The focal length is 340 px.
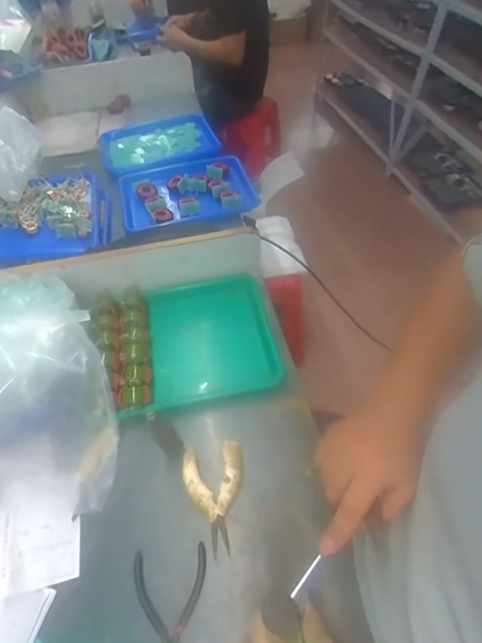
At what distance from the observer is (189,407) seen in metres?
0.546

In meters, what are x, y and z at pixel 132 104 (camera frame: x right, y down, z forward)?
(-0.396, -0.794, 1.238)

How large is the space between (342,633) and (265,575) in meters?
0.101

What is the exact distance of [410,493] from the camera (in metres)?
0.327

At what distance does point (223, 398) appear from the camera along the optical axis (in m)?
0.557

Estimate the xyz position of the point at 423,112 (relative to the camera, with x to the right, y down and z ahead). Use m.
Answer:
(1.117, -1.283, 2.075)

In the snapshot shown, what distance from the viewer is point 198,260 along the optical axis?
646mm

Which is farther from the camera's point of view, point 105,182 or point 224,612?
point 105,182

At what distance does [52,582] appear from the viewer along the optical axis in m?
0.423

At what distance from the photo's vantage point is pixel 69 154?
1020mm

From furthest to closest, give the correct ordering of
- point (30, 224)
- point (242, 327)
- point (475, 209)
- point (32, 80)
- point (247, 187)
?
point (475, 209) → point (32, 80) → point (247, 187) → point (30, 224) → point (242, 327)

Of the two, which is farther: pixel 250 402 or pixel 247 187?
pixel 247 187

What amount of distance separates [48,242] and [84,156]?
18.04 inches

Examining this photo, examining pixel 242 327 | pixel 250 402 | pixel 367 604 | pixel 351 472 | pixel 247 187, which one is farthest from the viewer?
pixel 247 187

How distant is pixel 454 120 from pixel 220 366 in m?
1.841

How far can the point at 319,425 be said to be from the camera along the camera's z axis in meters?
0.518

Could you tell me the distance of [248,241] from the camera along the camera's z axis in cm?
63.2

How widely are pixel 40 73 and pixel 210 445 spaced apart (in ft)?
4.271

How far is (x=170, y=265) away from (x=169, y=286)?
1.80 inches

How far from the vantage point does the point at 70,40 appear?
3.919ft

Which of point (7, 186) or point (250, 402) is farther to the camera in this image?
point (7, 186)

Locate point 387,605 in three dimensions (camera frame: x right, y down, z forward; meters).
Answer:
(0.159, 0.307, 0.366)

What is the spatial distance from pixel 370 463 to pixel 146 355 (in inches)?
15.41
